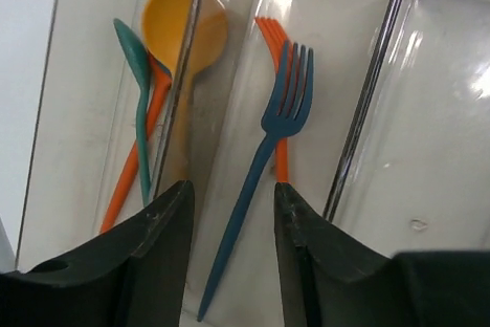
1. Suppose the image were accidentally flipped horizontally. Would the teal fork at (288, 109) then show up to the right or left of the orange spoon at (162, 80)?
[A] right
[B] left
[B]
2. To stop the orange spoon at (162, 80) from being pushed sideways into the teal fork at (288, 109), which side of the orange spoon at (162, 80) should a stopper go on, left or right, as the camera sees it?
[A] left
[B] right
[B]
